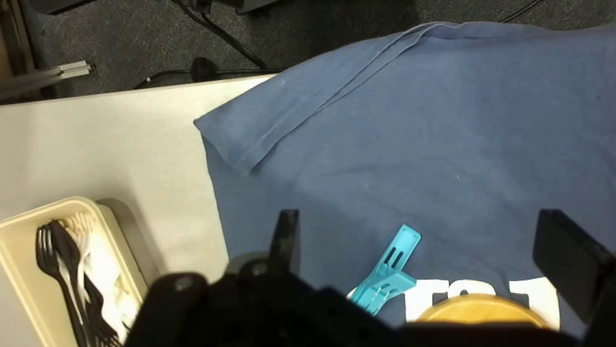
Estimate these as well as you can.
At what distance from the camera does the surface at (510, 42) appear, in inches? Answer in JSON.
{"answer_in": 15}
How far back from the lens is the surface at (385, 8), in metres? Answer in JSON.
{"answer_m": 1.10}
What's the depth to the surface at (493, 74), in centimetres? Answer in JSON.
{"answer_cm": 39}
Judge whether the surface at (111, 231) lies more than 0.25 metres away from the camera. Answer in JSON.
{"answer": true}
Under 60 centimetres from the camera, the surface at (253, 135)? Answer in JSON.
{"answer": true}
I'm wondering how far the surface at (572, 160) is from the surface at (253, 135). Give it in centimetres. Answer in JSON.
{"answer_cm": 31}
